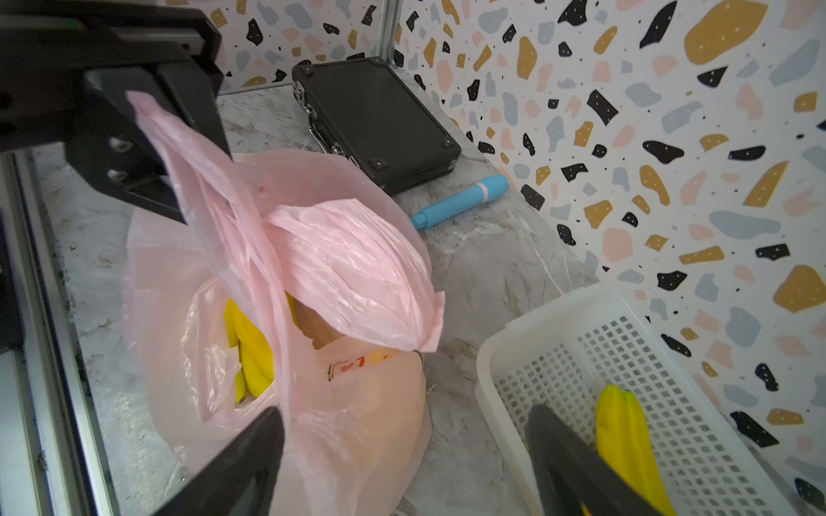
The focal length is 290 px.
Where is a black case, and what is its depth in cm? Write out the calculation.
Position in the image: (371, 122)
Edge pixels: (317, 63), (423, 182)
Apparent span = √((423 − 317)² + (182 − 63)²) = 159 px
True span ≈ 30.6 cm
Distance from the camera = focal length × true span / apparent span = 290 × 30.6 / 159 = 55.8 cm
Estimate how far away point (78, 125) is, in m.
0.118
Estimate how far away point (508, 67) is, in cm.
55.2
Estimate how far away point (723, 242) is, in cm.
41.1
